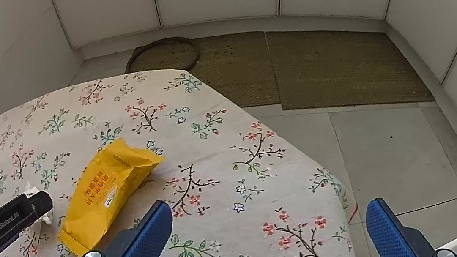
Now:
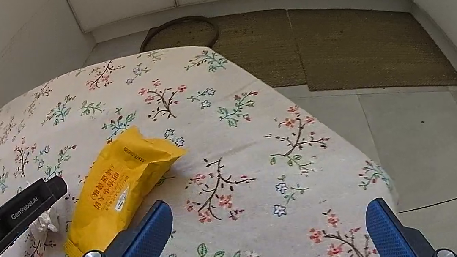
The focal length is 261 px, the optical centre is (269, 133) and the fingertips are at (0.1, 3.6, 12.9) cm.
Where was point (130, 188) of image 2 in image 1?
[118, 188]
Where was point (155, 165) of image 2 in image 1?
[139, 169]
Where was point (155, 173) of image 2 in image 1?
[138, 176]
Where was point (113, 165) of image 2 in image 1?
[103, 169]
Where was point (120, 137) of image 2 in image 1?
[109, 146]
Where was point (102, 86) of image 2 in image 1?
[93, 102]
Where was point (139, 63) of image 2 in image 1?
[126, 83]
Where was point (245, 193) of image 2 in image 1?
[211, 193]
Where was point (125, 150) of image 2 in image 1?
[114, 157]
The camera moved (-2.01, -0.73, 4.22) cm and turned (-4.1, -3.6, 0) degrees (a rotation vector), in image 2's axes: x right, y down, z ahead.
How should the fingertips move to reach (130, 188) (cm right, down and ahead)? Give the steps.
Same point in image 1: (118, 188)
Lens distortion: too large to triangulate
Depth by eye ≈ 16.9 cm
Right of the camera ≈ -10.2 cm
Down from the camera ≈ 4.1 cm
Offset = (right, down, depth) − fingertips = (-10.2, 4.1, 16.9) − (0.1, 3.6, 12.9) = (-10.3, 0.5, 4.0) cm
Would the fingertips close on that exact spot? no
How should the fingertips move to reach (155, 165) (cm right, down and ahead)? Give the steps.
Same point in image 1: (139, 169)
Lens distortion: too large to triangulate
Depth by eye ≈ 18.0 cm
Right of the camera ≈ -8.4 cm
Down from the camera ≈ 2.3 cm
Offset = (right, down, depth) − fingertips = (-8.4, 2.3, 18.0) − (0.1, 3.6, 12.9) = (-8.5, -1.3, 5.1) cm
Would the fingertips close on that exact spot? no
